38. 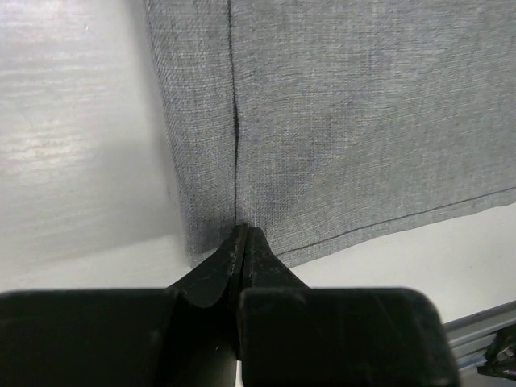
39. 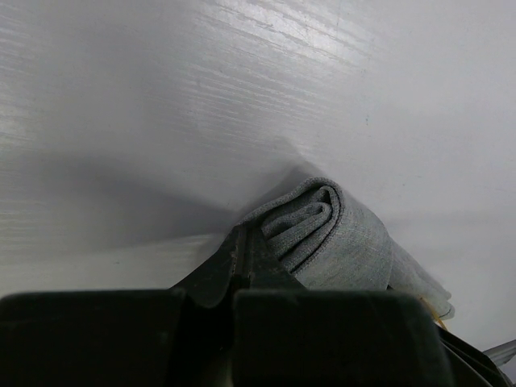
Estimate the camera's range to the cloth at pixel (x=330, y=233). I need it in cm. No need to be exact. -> 15 centimetres
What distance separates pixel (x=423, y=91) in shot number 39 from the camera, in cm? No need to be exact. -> 16 centimetres
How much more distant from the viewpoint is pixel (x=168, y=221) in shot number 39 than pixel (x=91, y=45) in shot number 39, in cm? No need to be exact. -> 5 centimetres
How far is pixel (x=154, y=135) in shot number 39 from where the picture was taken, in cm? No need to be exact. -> 11 centimetres
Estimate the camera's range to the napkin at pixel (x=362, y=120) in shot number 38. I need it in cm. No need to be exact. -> 15 centimetres
